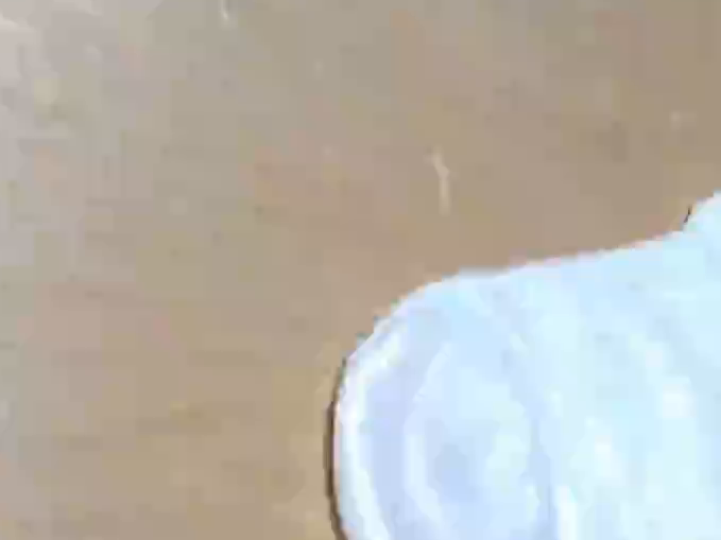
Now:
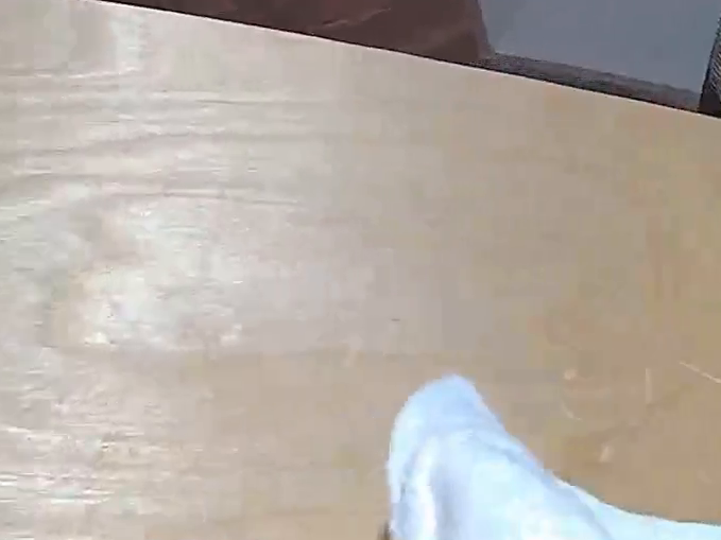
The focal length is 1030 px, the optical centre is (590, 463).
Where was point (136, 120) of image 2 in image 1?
out of view
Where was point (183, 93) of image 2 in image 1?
out of view
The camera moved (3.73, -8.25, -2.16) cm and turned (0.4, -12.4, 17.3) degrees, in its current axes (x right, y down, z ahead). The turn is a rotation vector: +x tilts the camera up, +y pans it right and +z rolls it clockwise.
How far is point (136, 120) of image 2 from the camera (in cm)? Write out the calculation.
Same point in image 1: out of view, so can't triangulate
Depth ≈ 27.7 cm
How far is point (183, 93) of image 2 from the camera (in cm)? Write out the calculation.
Same point in image 1: out of view, so can't triangulate
Depth ≈ 29.0 cm
